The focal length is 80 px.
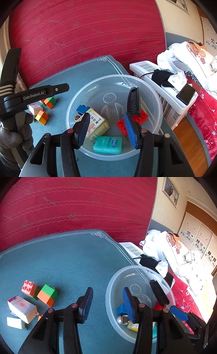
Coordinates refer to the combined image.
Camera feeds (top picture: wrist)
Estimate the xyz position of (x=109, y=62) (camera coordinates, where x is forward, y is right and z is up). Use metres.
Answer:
(0.451, 0.012, 0.172)

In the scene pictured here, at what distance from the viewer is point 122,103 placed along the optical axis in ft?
0.709

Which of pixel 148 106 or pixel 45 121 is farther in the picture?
pixel 45 121

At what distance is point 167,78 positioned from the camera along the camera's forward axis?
36.3cm

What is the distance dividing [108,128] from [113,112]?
0.045m

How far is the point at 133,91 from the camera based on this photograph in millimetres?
206

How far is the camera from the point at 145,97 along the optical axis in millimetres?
206

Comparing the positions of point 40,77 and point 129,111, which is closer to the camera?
point 129,111

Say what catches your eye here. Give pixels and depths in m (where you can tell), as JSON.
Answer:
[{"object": "clear plastic bowl", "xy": [95, 81]}, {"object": "black cloth", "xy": [161, 79], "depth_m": 0.389}, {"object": "red brick", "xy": [143, 116], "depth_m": 0.155}, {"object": "teal floss case", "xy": [108, 145], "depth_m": 0.126}, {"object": "blue brick", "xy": [82, 109], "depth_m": 0.191}, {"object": "white heater", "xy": [169, 109], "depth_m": 0.364}]

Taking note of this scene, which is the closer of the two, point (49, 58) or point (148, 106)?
point (148, 106)

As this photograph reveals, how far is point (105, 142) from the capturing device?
135mm

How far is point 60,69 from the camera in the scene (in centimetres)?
60.4

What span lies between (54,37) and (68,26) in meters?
0.145

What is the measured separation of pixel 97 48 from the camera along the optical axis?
1.955 feet

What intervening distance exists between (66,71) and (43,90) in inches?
18.85

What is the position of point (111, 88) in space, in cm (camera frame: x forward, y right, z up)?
(26.1, 1.3, 1.5)

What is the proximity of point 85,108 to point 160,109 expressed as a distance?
167 millimetres

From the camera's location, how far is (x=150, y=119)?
16.7 centimetres
